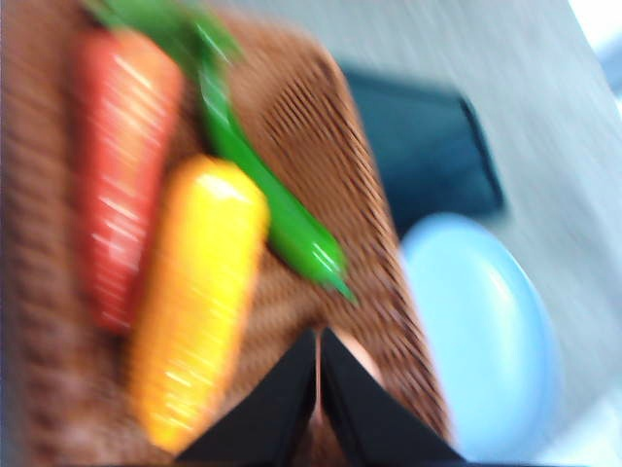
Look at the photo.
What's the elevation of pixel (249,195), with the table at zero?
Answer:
5.2 cm
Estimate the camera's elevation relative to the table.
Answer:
24.3 cm
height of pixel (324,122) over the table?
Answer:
4.4 cm
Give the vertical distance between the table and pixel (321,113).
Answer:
4.5 cm
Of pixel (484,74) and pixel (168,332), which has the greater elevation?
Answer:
pixel (168,332)
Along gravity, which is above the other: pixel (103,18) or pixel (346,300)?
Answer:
pixel (103,18)
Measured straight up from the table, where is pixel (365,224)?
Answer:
5.1 cm
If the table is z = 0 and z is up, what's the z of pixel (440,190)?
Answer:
0.0 cm
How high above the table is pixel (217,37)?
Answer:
5.7 cm
